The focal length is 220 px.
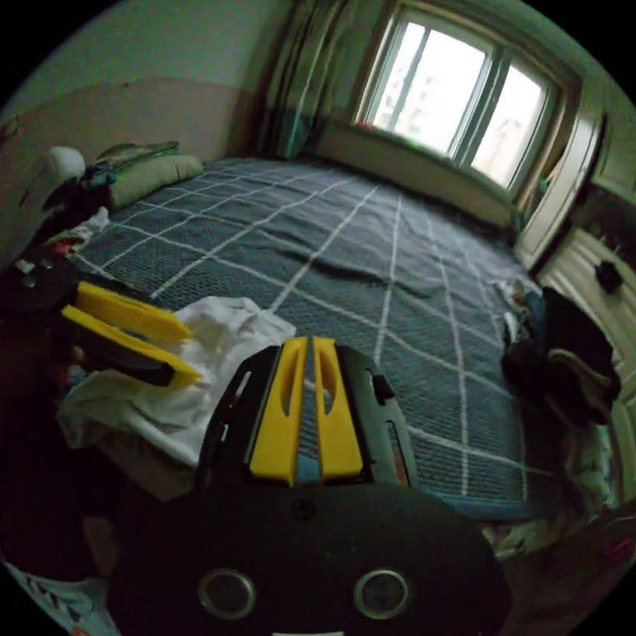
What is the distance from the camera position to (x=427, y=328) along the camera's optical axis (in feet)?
1.480

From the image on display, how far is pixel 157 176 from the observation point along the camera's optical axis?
2.034 ft

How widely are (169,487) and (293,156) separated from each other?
203.0 cm

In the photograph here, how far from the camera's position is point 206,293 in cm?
34.8

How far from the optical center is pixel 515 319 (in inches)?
22.51

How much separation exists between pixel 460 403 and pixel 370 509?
1.284 feet

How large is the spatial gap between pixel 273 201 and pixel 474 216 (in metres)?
1.856

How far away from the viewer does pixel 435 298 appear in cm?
55.0

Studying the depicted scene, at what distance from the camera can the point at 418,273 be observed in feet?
2.050

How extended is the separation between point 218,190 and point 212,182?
0.128 meters

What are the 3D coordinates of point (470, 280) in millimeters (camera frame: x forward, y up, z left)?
(723, 156, -579)

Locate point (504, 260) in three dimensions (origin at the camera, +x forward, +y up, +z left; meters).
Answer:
(1.219, 0.451, -1.325)

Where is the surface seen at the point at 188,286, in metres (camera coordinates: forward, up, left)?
(0.348, 0.059, 0.226)

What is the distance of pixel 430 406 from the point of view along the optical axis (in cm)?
30.9

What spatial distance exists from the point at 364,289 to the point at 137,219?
2.204ft

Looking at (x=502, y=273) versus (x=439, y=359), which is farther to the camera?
(x=502, y=273)

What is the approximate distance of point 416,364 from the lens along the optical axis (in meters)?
0.367

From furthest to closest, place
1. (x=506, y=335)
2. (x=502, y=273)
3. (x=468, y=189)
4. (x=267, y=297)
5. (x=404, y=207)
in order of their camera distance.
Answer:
(x=468, y=189), (x=404, y=207), (x=502, y=273), (x=506, y=335), (x=267, y=297)

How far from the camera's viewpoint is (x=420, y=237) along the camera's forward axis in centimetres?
88.4

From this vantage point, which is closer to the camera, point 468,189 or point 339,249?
point 339,249

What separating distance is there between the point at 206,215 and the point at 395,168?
170.2 cm

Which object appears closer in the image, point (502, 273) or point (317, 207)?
point (317, 207)

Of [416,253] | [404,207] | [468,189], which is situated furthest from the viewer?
[468,189]
